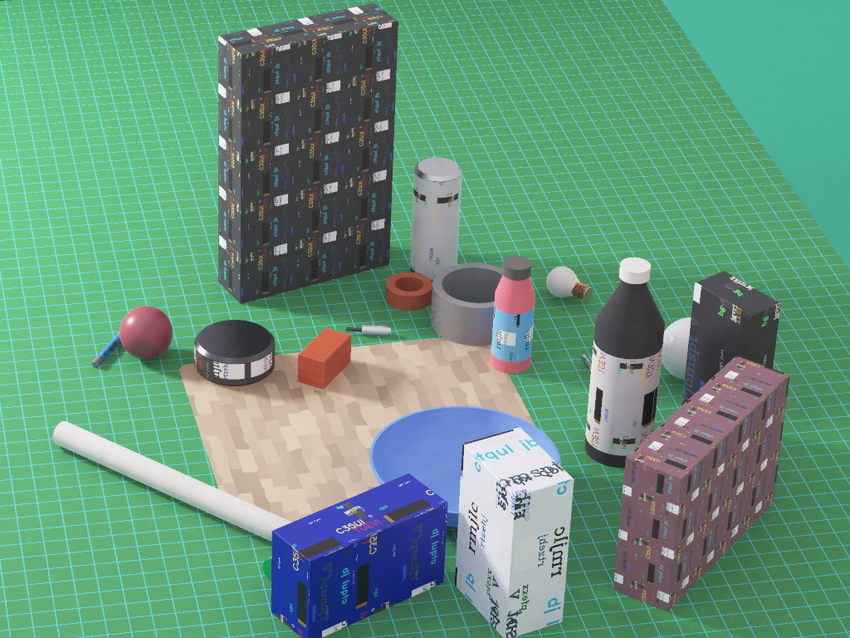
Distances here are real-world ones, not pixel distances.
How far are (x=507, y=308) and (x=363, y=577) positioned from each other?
0.46 metres

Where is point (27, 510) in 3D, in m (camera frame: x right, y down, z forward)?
(-0.386, 0.186, 2.581)

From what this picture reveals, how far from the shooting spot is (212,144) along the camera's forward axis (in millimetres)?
3248

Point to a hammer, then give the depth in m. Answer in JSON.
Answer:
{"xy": [170, 483], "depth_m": 2.594}

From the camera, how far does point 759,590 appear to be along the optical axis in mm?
2518

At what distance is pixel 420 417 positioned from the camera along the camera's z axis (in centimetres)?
266.9

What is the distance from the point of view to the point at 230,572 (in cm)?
250.8

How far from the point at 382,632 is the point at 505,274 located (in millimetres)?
492

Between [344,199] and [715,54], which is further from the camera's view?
[715,54]

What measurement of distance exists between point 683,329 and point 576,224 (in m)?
0.35

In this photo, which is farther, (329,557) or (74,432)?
(74,432)

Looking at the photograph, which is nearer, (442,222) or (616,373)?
(616,373)

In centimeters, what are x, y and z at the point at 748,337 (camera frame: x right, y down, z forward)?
(31.7, 1.8, 260.6)

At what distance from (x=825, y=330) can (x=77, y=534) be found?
885mm

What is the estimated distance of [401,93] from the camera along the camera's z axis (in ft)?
11.12

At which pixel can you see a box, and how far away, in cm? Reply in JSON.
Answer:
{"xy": [305, 150], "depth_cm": 287.5}

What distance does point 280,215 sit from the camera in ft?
9.51

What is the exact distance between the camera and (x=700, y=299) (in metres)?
2.65

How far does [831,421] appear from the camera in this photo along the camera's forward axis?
2.77m
